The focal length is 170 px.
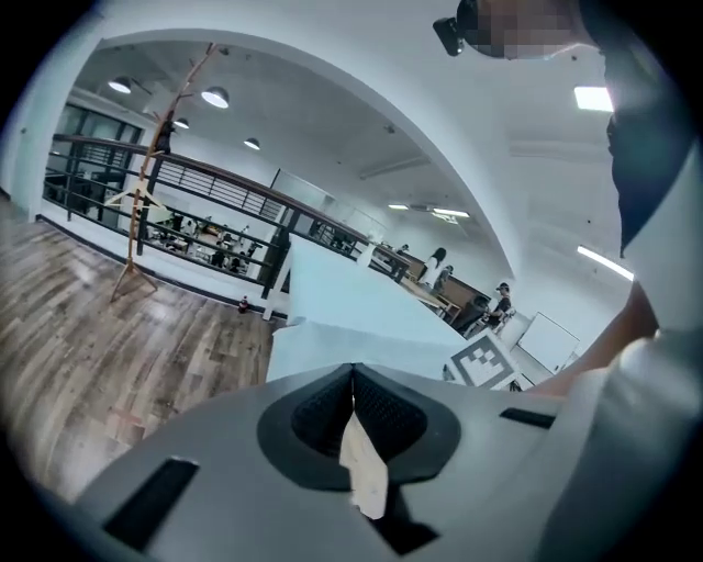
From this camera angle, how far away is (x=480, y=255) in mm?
4259

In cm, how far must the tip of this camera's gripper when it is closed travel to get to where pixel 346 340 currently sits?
29.6

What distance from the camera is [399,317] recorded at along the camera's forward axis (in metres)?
0.655

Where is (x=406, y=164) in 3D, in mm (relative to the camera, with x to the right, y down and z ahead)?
(1480, -3152, 3682)

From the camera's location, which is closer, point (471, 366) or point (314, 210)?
point (471, 366)

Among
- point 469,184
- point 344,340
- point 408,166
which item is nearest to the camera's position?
point 344,340

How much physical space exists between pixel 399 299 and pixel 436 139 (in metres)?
1.603

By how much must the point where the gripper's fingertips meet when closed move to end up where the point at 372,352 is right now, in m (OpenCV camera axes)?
(0.056, 0.141, 0.340)

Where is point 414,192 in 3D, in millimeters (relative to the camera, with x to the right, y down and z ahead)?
(2212, -3163, 5106)

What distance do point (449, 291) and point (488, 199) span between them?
3.552 meters

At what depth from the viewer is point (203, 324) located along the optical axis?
0.913 meters

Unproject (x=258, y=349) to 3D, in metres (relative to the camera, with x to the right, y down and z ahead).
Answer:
(-0.626, 0.448, 1.016)

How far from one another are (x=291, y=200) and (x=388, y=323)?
1.157 metres

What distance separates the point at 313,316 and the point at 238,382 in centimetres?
80.6

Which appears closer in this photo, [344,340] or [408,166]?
[344,340]

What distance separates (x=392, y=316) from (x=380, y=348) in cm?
19.2

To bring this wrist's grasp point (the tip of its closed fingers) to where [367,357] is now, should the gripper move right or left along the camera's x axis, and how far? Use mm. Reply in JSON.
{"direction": "right", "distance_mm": 41}

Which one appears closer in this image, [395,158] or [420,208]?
[395,158]

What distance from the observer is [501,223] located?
207.9 cm

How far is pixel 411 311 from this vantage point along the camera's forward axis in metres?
0.851

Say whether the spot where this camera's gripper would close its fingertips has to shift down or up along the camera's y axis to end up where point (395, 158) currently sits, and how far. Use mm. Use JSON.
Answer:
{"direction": "up", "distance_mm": 3543}

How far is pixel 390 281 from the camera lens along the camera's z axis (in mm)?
1411

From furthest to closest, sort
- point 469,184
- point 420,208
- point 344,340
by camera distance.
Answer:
point 420,208, point 469,184, point 344,340

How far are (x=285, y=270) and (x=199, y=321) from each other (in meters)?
0.728

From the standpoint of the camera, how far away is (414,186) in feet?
15.362

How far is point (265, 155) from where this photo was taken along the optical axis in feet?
15.246

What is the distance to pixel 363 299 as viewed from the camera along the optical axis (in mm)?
642
